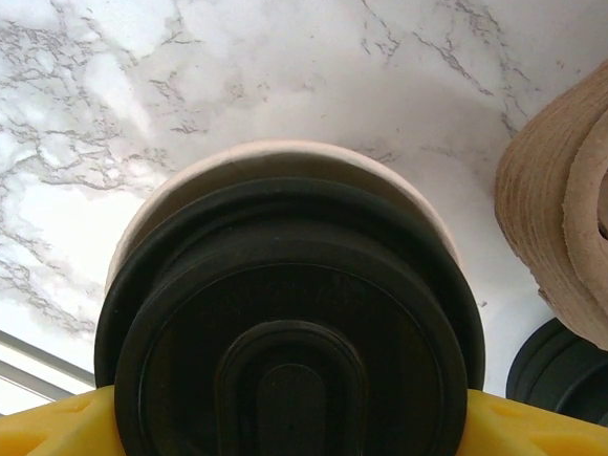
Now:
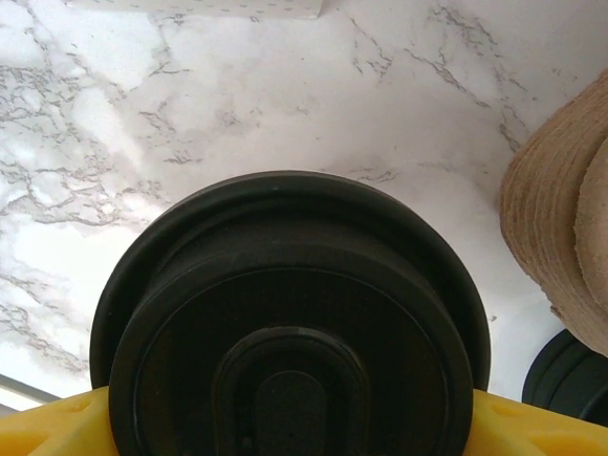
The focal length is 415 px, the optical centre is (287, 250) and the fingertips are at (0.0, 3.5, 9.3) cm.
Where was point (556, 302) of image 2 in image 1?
[543, 284]
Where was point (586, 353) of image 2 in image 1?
[571, 340]
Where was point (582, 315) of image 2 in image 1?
[566, 295]
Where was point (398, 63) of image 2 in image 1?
[406, 46]
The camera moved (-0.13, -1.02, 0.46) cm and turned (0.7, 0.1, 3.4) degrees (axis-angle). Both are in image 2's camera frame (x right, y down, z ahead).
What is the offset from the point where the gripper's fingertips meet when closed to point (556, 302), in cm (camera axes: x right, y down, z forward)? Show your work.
In image 1: (543, 284)
Lens distortion: small
Without the rotation = (543, 284) rotated by (-0.7, -0.1, -3.4) degrees = (544, 274)
Parallax in y = 274 − 302 = -28 px
Pixels from centre = 274 − 250 = 24 px
Depth = (focal length × move down − pixels from centre × move ahead) / parallax = (415 × (-1.02) − 24 × 0.46) / (-28) = (-423.3 − 11.04) / (-28) = -434.34 / (-28) = 15.5 cm
Right of the camera = (x − centre x) × depth / focal length = (556 − 287) × 15.5 / 415 = 10.0 cm
Down from the camera = (y − centre y) × depth / focal length = (302 − 250) × 15.5 / 415 = 1.9 cm
Offset = (right, down, depth) − fingertips = (10.0, 1.9, 15.5) − (0.0, 3.5, 9.3) = (10.0, -1.6, 6.2) cm
Between the fingers? no
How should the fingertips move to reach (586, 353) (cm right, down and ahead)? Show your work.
In image 1: (571, 340)
Lens distortion: small
Without the rotation = (571, 340) rotated by (-0.7, -0.1, -3.4) degrees = (576, 328)
Parallax in y = 328 − 353 = -25 px
Pixels from centre = 328 − 250 = 78 px
Depth = (focal length × move down − pixels from centre × move ahead) / parallax = (415 × (-1.02) − 78 × 0.46) / (-25) = (-423.3 − 35.88) / (-25) = -459.18 / (-25) = 18.4 cm
Right of the camera = (x − centre x) × depth / focal length = (586 − 287) × 18.4 / 415 = 13.3 cm
Down from the camera = (y − centre y) × depth / focal length = (353 − 250) × 18.4 / 415 = 4.6 cm
Offset = (right, down, depth) − fingertips = (13.3, 4.6, 18.4) − (0.0, 3.5, 9.3) = (13.3, 1.1, 9.1) cm
Between the fingers? no
